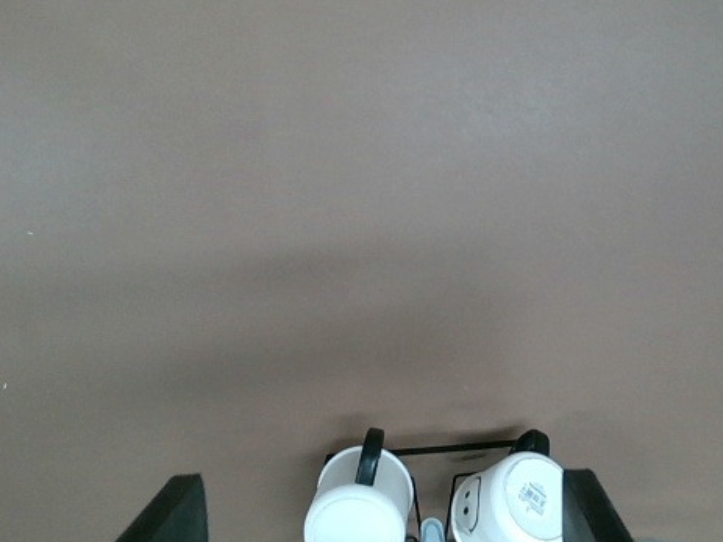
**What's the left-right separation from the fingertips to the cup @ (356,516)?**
Should be 4.1 centimeters left.

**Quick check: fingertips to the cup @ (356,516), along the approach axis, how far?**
Roughly 29.7 centimeters ahead of the tips.

